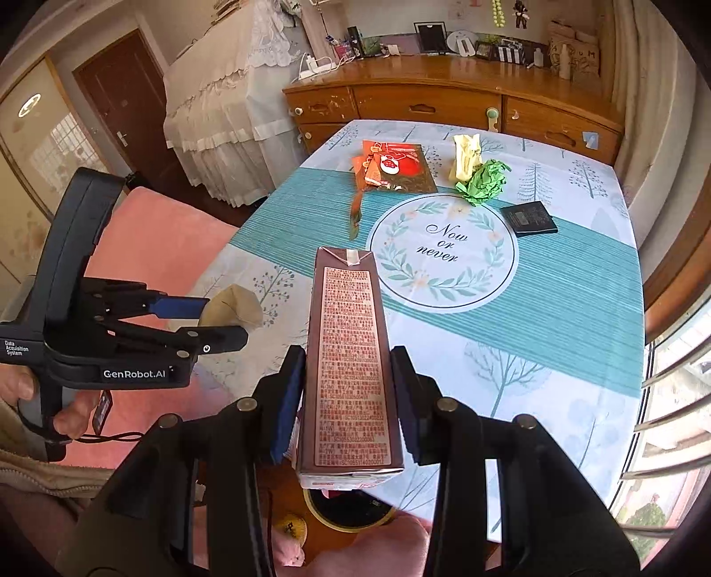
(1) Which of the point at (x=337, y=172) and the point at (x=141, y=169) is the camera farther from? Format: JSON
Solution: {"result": "point at (x=141, y=169)"}
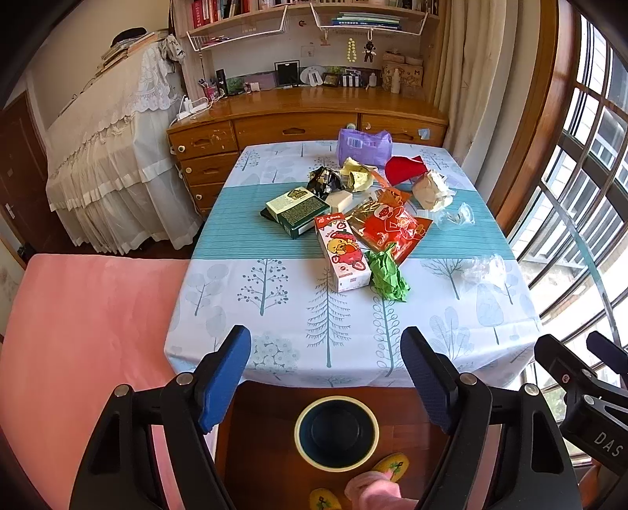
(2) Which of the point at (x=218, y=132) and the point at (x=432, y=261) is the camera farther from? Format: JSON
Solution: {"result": "point at (x=218, y=132)"}
